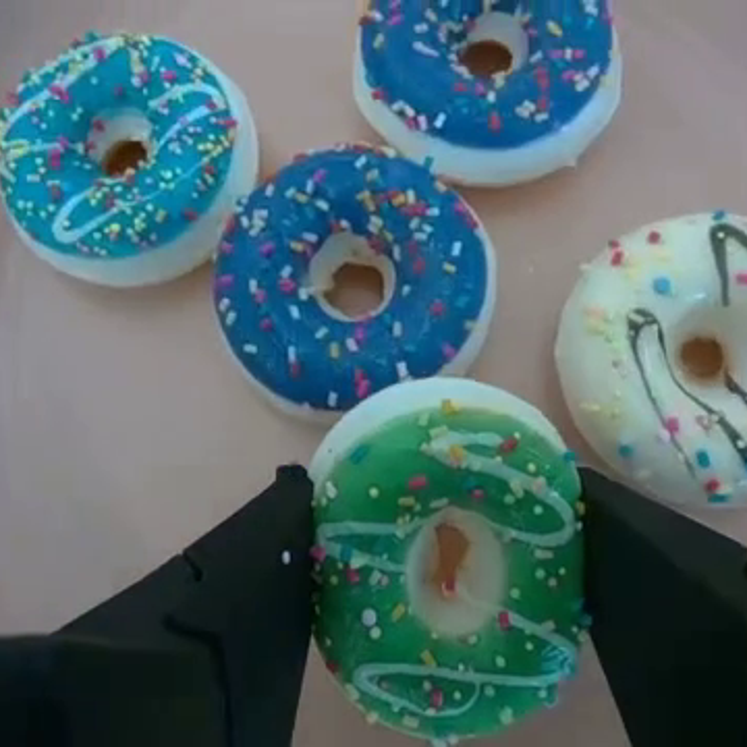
The blue-iced donut at (123, 133) has a width of 4.5 cm.
Relative to the camera, the small green donut at (451, 619) sits at a depth of 9.0 cm.
